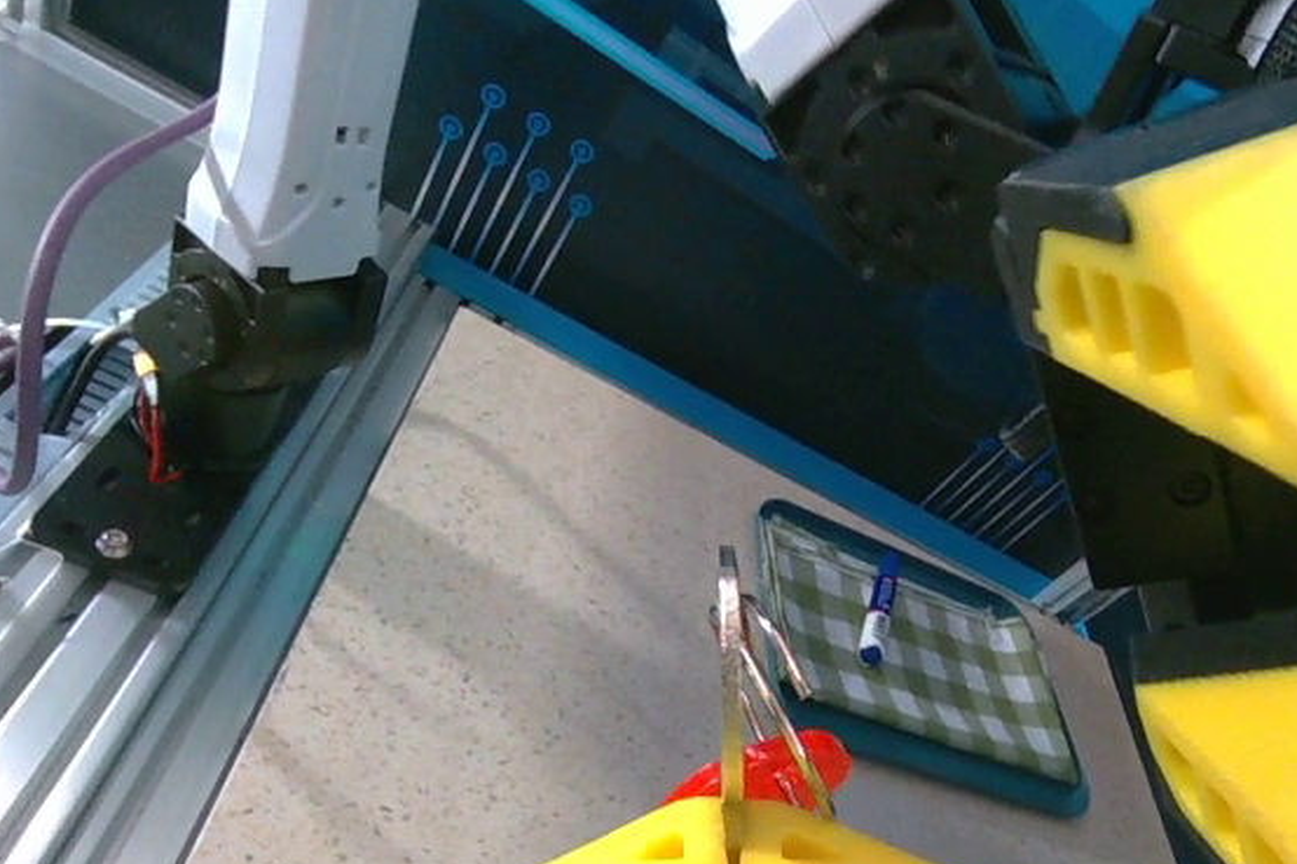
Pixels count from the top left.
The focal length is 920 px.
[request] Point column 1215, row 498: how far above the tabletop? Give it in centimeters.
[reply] About 37.3 cm.
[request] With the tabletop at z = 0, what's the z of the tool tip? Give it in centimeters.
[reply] About 33.9 cm.
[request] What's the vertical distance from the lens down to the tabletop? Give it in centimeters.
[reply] About 41.3 cm.
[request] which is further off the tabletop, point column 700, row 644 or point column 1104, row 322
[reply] Point column 1104, row 322.
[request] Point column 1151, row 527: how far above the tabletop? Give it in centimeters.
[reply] About 36.3 cm.
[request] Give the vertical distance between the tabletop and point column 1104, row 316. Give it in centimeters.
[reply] About 39.2 cm.
